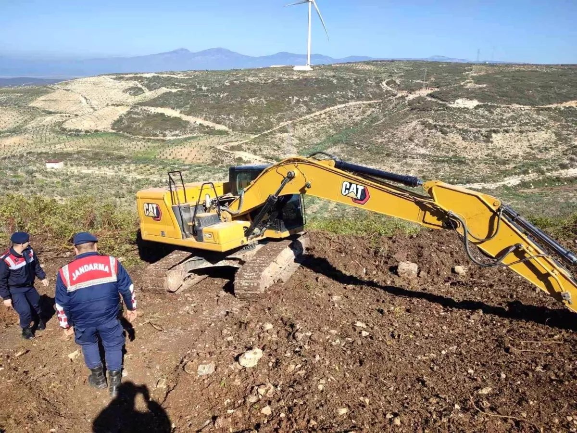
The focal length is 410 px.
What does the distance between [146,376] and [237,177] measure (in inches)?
181

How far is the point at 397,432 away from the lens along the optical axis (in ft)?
14.0

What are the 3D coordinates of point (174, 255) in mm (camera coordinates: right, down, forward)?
(-2376, 805, 8555)

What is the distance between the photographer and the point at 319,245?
1013cm

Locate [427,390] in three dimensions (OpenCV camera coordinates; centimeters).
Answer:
(164, 206, 486)

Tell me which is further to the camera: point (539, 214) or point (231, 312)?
point (539, 214)

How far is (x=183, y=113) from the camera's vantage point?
201 feet

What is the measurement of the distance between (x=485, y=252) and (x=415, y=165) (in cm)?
2997

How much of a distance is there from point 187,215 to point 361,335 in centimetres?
434

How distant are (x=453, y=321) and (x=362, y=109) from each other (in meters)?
56.1

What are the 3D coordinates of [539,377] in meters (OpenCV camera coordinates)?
(3.02, 1.94, 4.95)

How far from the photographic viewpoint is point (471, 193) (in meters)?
5.65

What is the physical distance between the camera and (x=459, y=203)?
5.77 meters

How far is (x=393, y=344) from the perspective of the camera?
233 inches

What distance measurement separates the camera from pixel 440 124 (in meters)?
43.5

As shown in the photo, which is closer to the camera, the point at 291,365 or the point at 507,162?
the point at 291,365

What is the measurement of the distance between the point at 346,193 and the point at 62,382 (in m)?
4.85

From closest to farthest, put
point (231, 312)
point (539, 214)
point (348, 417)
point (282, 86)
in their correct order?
point (348, 417) → point (231, 312) → point (539, 214) → point (282, 86)

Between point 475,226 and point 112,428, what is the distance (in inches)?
207

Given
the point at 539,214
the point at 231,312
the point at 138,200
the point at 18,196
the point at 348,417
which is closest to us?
the point at 348,417

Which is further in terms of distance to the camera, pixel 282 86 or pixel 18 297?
pixel 282 86

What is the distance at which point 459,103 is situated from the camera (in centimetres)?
4975

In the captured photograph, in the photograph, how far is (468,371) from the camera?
17.0ft
